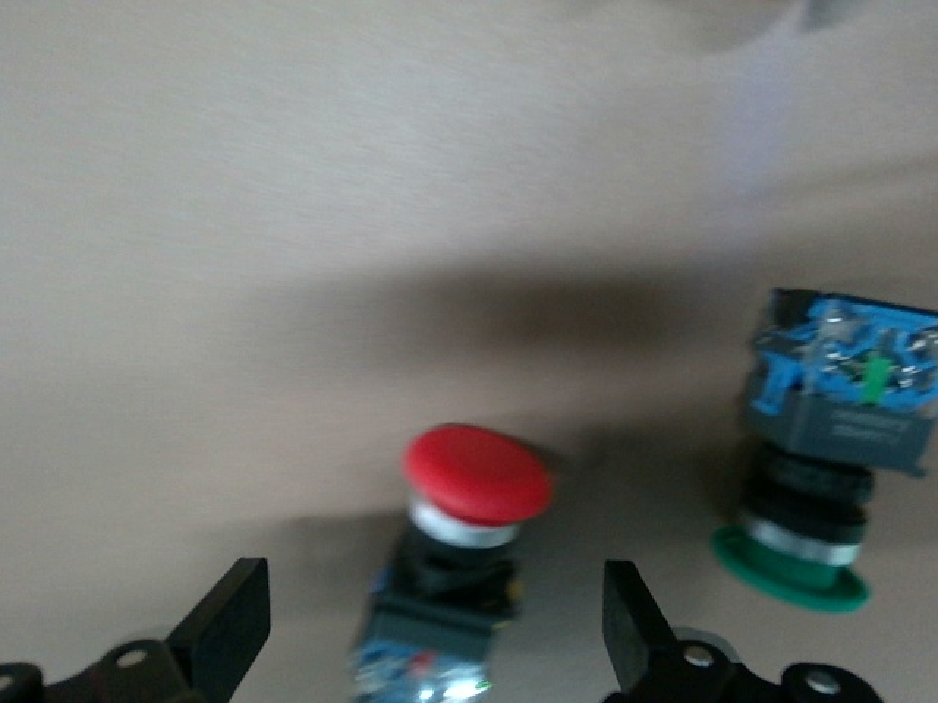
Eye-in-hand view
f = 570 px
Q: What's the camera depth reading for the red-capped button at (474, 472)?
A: approximately 14.9 cm
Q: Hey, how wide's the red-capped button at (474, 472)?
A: approximately 4.0 cm
